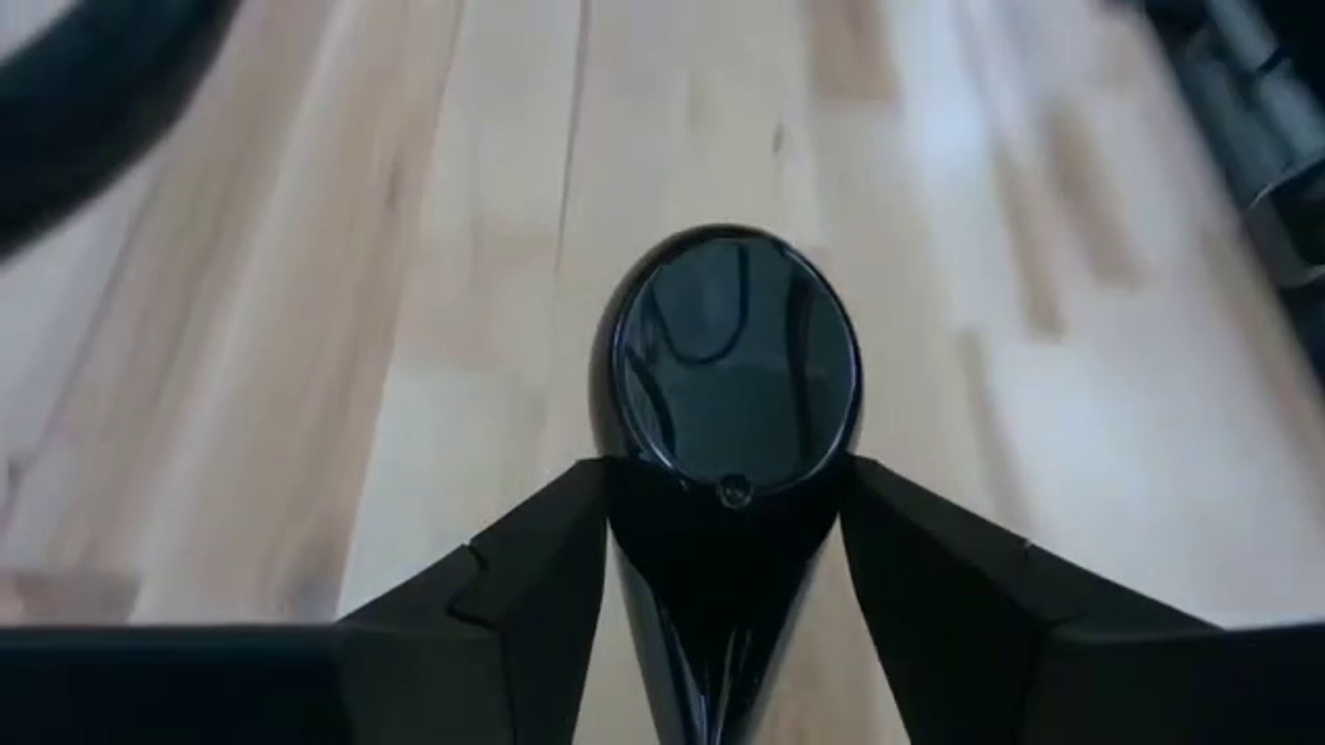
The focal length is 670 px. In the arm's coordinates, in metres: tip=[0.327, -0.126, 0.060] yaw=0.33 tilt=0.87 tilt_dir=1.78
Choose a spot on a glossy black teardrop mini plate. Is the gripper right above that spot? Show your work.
Glossy black teardrop mini plate: pixel (729, 371)
Where the gripper would land: (728, 495)
Offset right in the picture ≈ -0.002 m
Offset up in the picture ≈ 0.016 m
Picture right, in the arm's axes = (cos(yaw), sin(yaw)) = (cos(0.33), sin(0.33)) = (0.946, 0.324)
Picture up, in the arm's axes = (-sin(yaw), cos(yaw)) = (-0.324, 0.946)
Move = offset right * picture right + offset up * picture up = -0.002 * (0.946, 0.324) + 0.016 * (-0.324, 0.946) = (-0.007, 0.014) m
Target = tip + move = (0.327, -0.126) + (-0.007, 0.014) = (0.320, -0.112) m
Distance to move = sqrt((-0.007)^2 + 0.014^2) = 0.016 m
Lined up (within 0.02 m)? 0.016 < 0.02, so yes
